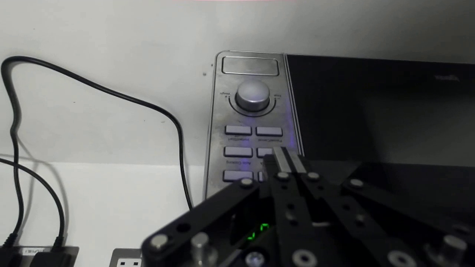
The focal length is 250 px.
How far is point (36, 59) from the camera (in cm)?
31.3
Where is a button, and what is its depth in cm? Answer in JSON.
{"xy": [262, 131], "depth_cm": 22.0}
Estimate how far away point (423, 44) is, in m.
0.293
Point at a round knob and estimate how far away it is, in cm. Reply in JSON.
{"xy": [253, 94], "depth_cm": 23.2}
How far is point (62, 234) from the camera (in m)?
0.447
